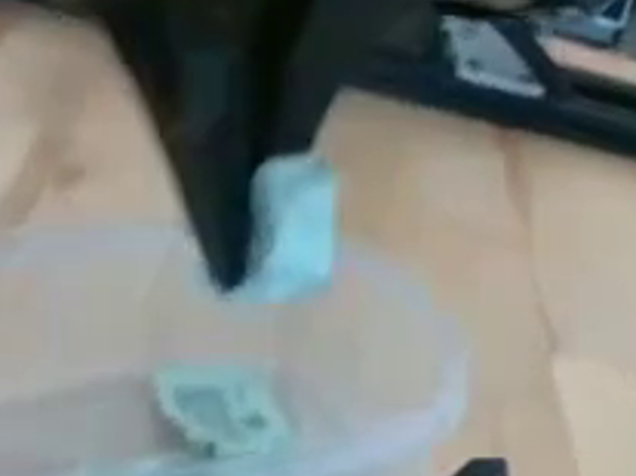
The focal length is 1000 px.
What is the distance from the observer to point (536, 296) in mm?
390

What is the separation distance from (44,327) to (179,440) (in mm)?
60

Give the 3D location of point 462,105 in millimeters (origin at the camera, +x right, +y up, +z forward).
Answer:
(77, 69, 526)

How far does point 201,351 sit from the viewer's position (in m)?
0.320

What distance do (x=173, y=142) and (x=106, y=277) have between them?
117 mm

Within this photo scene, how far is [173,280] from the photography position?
0.348 metres

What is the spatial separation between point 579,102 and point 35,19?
27.2 cm

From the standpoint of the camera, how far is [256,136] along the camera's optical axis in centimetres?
23.9

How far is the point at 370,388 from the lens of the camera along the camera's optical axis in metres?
0.320

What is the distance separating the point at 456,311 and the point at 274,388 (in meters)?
0.088

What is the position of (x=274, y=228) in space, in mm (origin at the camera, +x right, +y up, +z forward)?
(-9, 2, 241)

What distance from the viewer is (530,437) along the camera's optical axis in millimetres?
313

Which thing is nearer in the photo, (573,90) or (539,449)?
(539,449)

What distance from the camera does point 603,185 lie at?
0.496 metres

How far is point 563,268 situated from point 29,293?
0.209 m

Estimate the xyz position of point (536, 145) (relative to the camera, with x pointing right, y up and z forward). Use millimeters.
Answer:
(115, 49, 518)

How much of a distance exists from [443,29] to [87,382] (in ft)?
1.060

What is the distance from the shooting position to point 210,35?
0.748 ft

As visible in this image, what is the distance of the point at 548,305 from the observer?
0.385 metres
